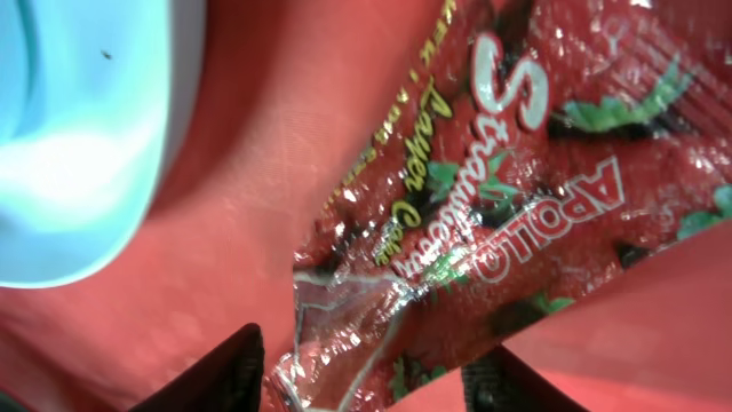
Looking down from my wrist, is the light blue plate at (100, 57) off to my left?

yes

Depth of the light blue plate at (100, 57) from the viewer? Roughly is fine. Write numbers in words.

eight centimetres

